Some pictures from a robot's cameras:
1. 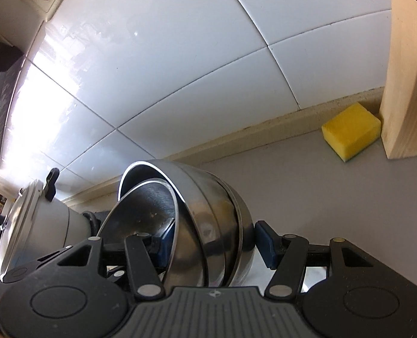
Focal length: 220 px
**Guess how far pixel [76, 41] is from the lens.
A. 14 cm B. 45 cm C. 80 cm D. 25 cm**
D

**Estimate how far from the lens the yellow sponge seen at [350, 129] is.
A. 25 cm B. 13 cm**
A

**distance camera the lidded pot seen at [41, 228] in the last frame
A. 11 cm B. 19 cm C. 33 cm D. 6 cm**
C

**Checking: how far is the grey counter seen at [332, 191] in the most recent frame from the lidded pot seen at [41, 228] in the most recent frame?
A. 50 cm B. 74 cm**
A

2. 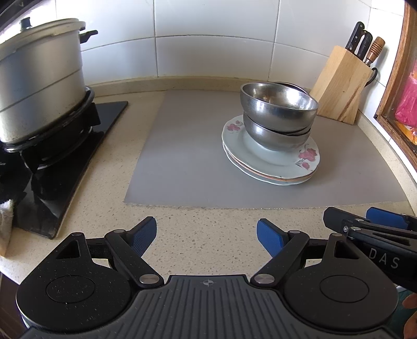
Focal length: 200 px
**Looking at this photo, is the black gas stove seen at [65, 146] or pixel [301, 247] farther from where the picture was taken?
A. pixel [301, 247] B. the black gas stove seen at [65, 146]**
B

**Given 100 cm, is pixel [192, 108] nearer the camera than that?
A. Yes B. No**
A

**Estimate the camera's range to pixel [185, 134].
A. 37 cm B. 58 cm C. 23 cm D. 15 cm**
A

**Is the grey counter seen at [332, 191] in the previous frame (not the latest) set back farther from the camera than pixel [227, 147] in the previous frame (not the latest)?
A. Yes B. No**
B

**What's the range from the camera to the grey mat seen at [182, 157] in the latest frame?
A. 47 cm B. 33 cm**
B

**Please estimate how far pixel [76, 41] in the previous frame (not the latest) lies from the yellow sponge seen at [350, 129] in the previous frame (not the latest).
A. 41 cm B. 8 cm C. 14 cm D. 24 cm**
A

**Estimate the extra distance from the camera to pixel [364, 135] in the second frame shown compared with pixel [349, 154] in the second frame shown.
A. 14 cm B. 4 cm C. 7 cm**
C

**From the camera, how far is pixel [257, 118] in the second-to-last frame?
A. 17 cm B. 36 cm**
B

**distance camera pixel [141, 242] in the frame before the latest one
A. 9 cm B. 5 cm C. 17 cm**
A

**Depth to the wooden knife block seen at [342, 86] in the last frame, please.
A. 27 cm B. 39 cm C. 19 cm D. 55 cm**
B

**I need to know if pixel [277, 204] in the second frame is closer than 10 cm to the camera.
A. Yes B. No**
B

